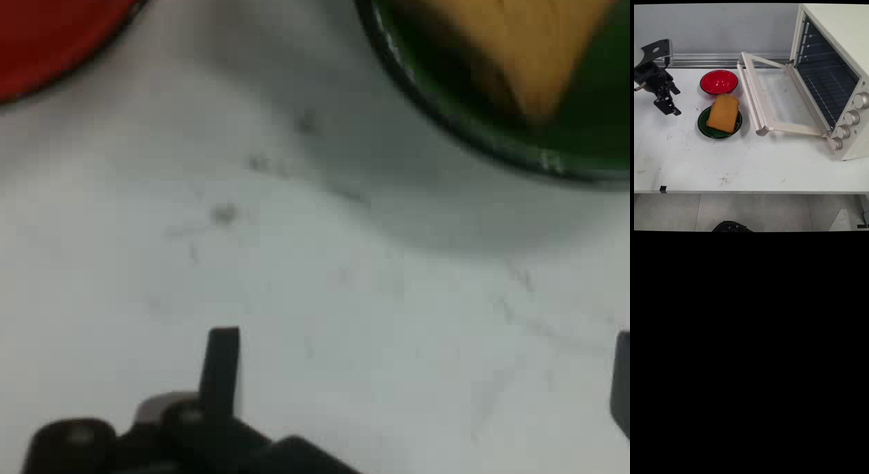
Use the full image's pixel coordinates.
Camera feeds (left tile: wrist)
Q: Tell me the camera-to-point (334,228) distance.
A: 31.5 cm.
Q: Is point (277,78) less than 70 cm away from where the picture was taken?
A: Yes.
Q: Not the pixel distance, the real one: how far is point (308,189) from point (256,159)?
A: 2.3 cm.
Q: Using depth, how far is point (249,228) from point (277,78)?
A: 5.8 cm.
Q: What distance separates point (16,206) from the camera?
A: 31.7 cm.
